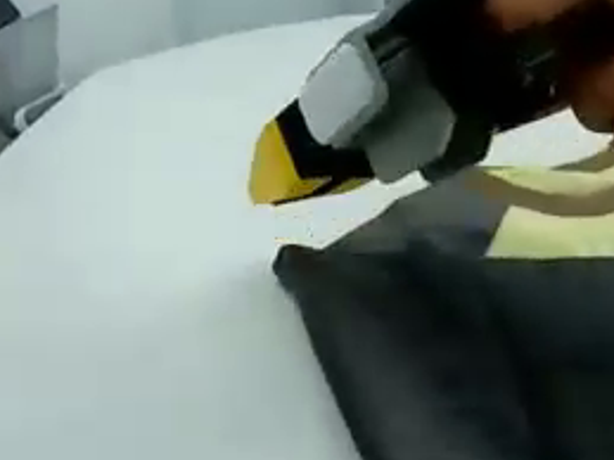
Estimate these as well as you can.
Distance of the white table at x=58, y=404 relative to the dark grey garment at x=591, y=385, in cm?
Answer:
20.2 cm
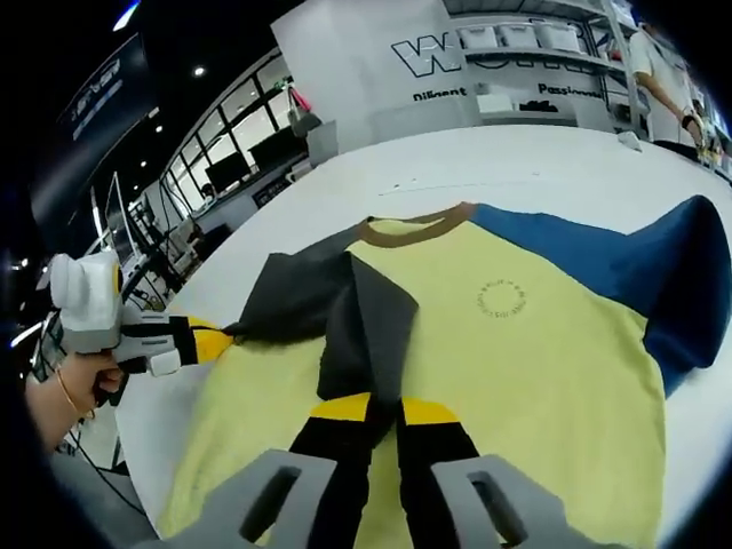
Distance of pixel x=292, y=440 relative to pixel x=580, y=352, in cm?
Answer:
18.2 cm
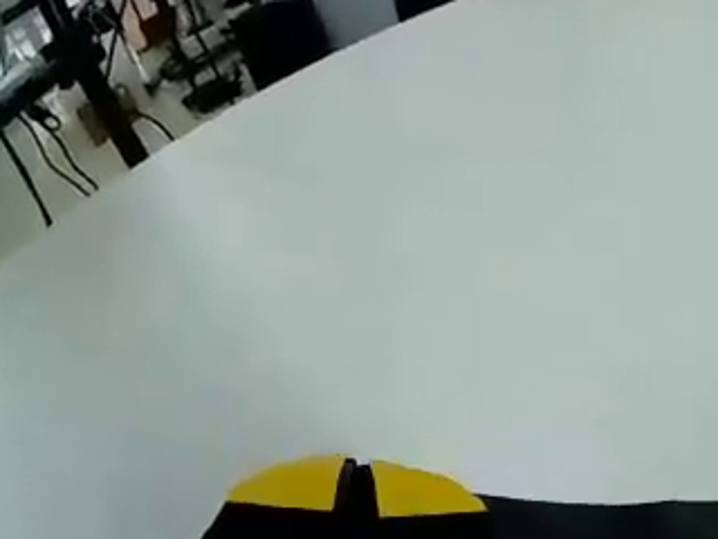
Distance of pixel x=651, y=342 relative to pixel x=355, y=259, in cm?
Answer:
12.4 cm
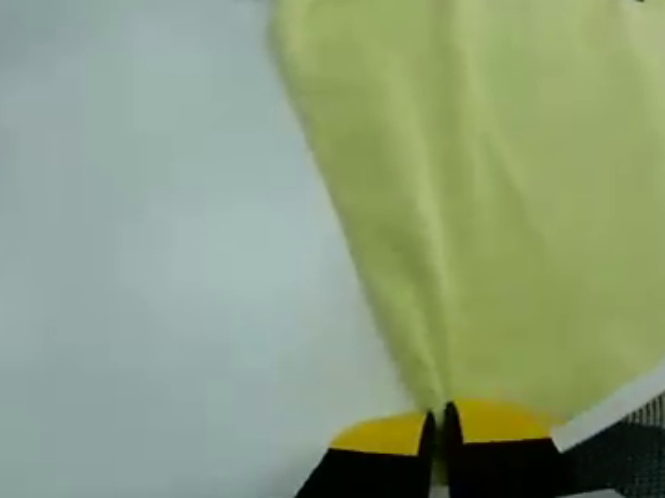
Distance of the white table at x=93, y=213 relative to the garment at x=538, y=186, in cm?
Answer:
18.6 cm
